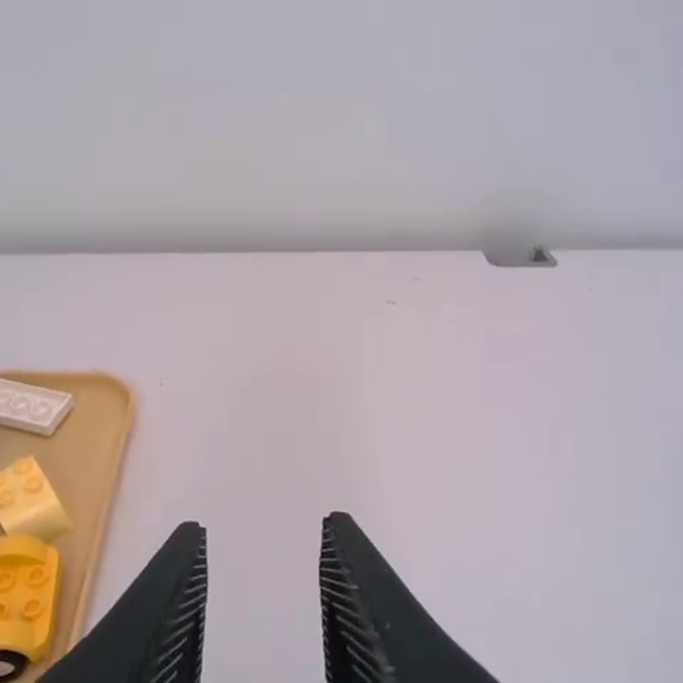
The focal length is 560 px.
Would pushing the white brick located at 20,404 toward the gripper mean moving it leftward in the camera's view? No
If you push the small yellow block located at 26,498 sideways from its left side, as seen from the camera, does it move away from the gripper or toward the gripper? Toward the gripper
